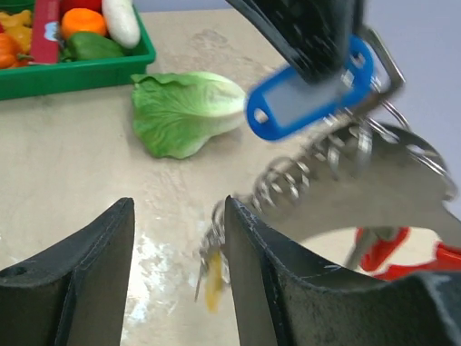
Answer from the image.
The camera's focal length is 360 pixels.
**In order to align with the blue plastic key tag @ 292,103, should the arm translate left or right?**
Right

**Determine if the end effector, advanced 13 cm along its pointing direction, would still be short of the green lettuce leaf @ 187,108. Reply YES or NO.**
YES

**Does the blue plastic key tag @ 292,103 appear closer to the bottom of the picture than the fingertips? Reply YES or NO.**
NO

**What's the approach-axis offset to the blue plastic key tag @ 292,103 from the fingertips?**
1.0 cm

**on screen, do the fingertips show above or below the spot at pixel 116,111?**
Below

